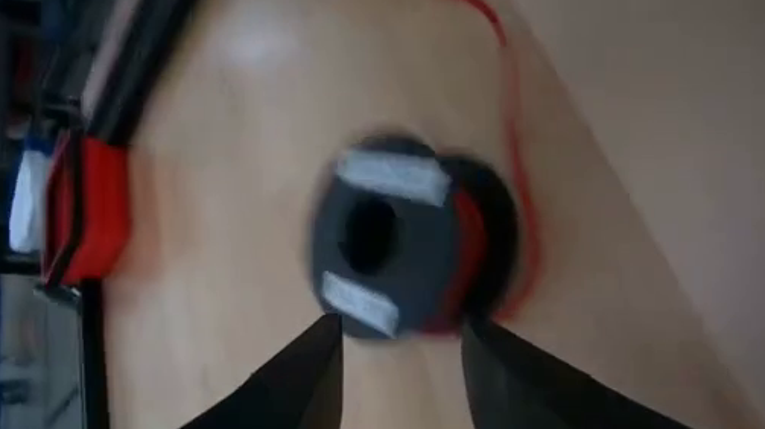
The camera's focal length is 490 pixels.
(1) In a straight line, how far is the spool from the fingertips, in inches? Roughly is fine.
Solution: Around 2 inches
